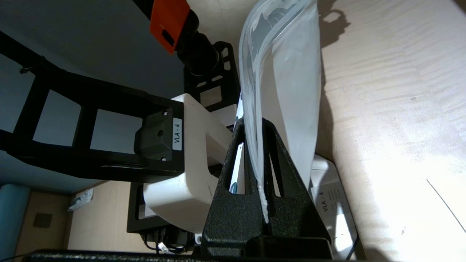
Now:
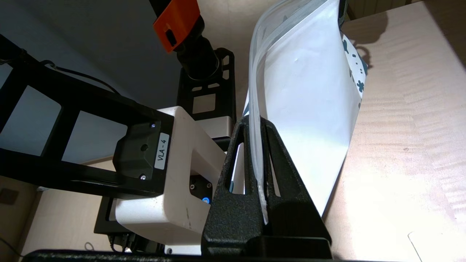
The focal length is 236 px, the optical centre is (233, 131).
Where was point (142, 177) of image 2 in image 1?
[163, 159]
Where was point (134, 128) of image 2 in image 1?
[148, 119]
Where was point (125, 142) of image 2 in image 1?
[143, 132]
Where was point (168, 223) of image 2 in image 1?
[193, 199]
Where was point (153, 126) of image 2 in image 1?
[165, 113]
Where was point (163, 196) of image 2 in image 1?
[184, 174]
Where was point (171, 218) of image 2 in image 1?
[195, 194]
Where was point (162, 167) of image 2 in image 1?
[180, 148]
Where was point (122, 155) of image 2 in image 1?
[141, 144]
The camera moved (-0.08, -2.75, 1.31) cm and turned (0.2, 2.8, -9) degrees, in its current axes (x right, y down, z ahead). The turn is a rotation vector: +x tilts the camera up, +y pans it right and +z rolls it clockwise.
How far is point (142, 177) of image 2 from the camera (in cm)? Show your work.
Match in image 1: (163, 159)
Lens distortion: small
With the camera's turn undone = (163, 159) rotated by (-0.2, -2.8, 9) degrees = (147, 148)
Parallax in y = 148 - 177 = -29 px
Pixels from centre = 148 - 131 = 17 px
Depth = (focal length * move down - pixels from centre * move ahead) / parallax = (236 * (-2.75) - 17 * 1.31) / (-29) = (-649 - 22.27) / (-29) = -671.27 / (-29) = 23.1 cm
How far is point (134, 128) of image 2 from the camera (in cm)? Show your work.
Match in image 1: (148, 119)
Lens distortion: small
With the camera's turn undone = (148, 119) rotated by (-0.2, -2.8, 9) degrees = (138, 105)
Parallax in y = 105 - 128 = -23 px
Pixels from centre = 105 - 131 = -26 px
Depth = (focal length * move down - pixels from centre * move ahead) / parallax = (236 * (-2.75) - (-26) * 1.31) / (-23) = (-649 - (-34.06)) / (-23) = -614.94 / (-23) = 26.7 cm
